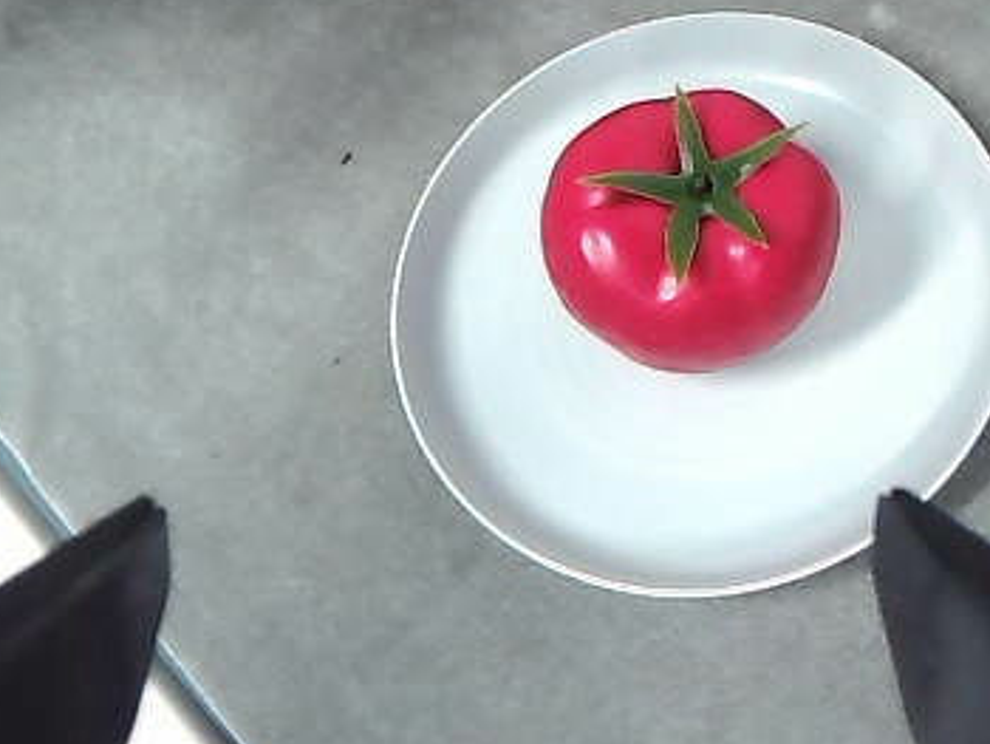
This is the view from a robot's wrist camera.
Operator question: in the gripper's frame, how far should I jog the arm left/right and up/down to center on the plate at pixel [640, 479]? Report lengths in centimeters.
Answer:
3.4 to the right and 13.0 down
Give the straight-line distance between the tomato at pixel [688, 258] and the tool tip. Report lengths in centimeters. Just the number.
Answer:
21.3
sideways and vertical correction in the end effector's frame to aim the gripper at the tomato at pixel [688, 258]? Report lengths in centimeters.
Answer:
4.3 to the right and 5.5 down
